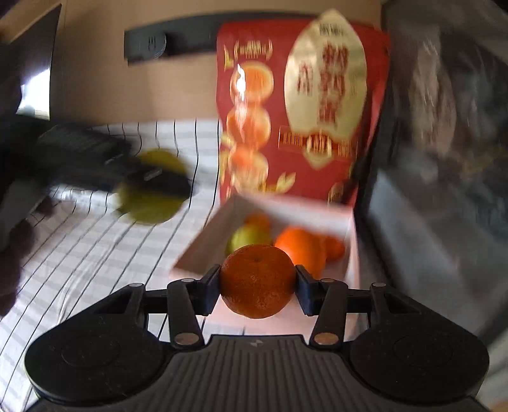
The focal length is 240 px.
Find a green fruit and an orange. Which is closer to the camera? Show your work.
Green fruit: pixel (246, 235), depth ≈ 30.1 cm
Orange: pixel (258, 275), depth ≈ 11.2 cm
Compare the depths: 11.2 < 30.1
Closer to the camera: orange
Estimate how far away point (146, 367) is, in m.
0.042
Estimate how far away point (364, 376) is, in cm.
4.0
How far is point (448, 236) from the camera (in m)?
0.185
